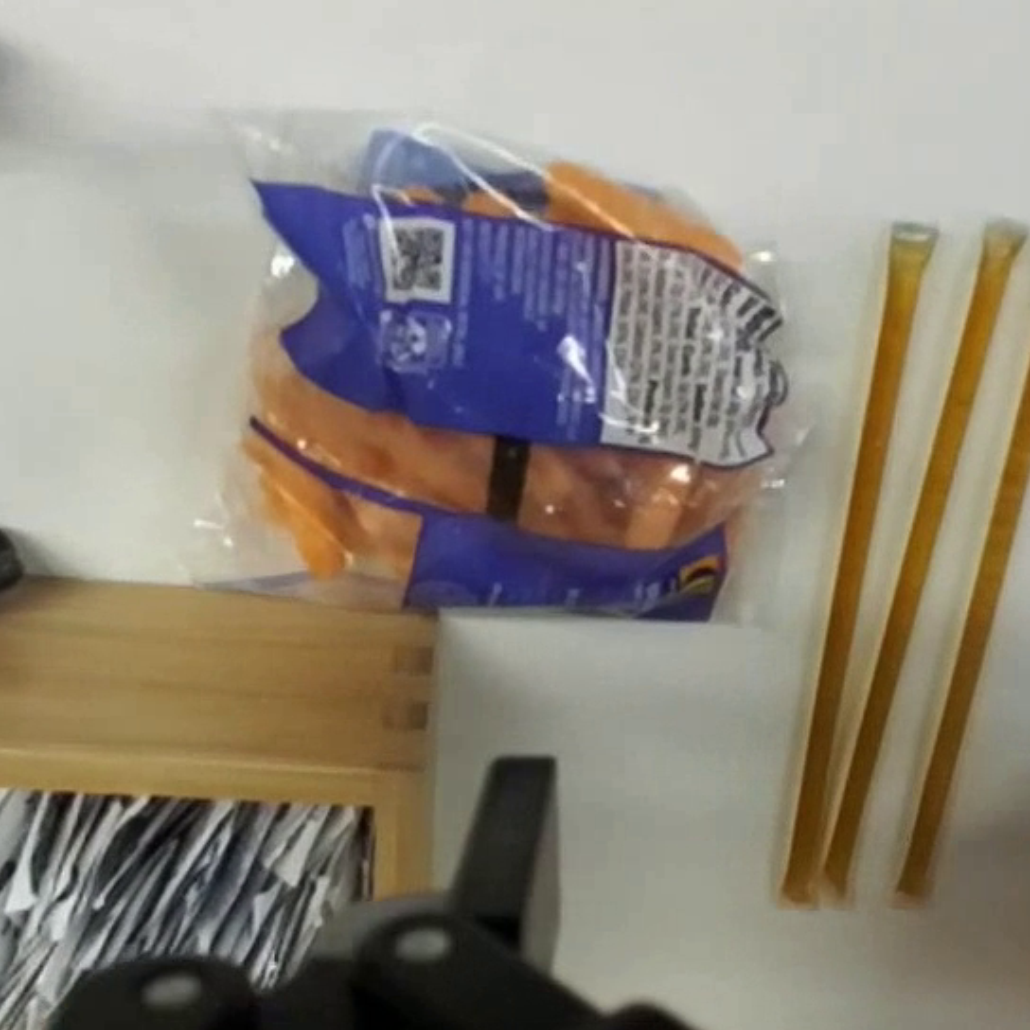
1. I'd like to know the width of the snack bag at pixel (515, 434).
[a] 1.8 centimeters
[b] 3.2 centimeters
[c] 9.4 centimeters
[d] 5.5 centimeters
c
2. Checking: how far is the snack bag at pixel (515, 434) from my camera right now?
[a] 9.4 centimeters
[b] 5.9 centimeters
[c] 15.1 centimeters
[d] 24.2 centimeters
d
